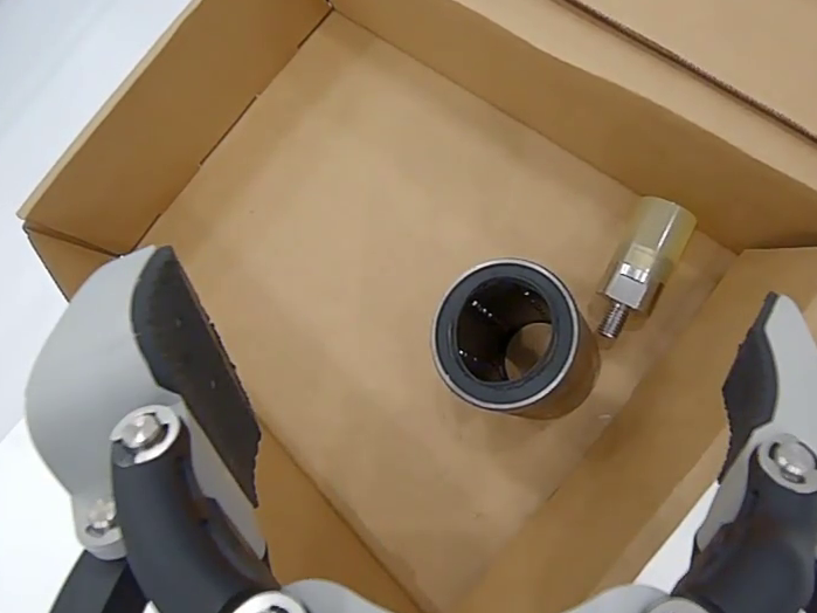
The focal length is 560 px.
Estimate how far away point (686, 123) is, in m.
0.191
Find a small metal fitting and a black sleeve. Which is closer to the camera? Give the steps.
Small metal fitting: pixel (641, 266), depth ~ 22.3 cm
Black sleeve: pixel (505, 352), depth ~ 24.6 cm
Depths: 22.3 < 24.6
Answer: small metal fitting
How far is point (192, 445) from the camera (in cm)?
8.2
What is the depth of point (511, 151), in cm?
27.6
